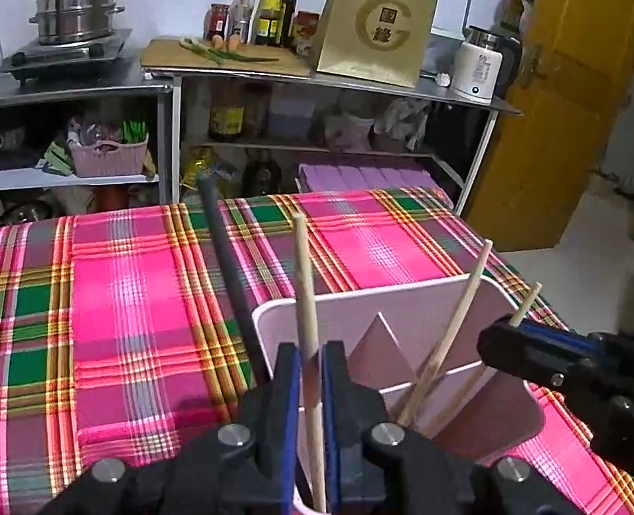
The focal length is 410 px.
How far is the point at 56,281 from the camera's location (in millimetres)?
337

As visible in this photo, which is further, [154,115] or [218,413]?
[154,115]

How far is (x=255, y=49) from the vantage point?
1098 millimetres

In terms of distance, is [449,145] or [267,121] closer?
[267,121]

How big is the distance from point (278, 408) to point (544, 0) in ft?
5.063

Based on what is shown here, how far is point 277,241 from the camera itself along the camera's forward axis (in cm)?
45.3

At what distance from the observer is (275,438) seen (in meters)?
0.081

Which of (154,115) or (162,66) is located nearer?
(162,66)

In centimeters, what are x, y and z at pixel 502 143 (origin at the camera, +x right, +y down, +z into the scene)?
(69.7, -42.4, 137.3)

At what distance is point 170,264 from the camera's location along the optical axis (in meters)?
0.388

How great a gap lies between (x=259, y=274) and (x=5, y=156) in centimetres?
104.1

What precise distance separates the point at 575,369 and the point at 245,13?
1.408 metres

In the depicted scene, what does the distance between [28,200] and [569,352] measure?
4.746 ft

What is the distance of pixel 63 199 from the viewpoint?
3.943ft

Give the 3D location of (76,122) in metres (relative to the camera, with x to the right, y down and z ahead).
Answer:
(-0.662, -0.370, 0.938)

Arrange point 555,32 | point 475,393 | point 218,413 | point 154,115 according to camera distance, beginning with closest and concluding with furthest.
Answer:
1. point 475,393
2. point 218,413
3. point 154,115
4. point 555,32

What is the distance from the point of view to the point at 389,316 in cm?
22.1

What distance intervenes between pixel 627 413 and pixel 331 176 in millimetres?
1373

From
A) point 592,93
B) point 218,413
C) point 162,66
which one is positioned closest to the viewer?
point 218,413

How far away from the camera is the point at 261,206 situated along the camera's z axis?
0.502 metres

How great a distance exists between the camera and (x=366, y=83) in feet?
3.437

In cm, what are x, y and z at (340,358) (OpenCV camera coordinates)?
(0.7, 2.8, 11.3)

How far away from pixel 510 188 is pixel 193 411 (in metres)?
1.598
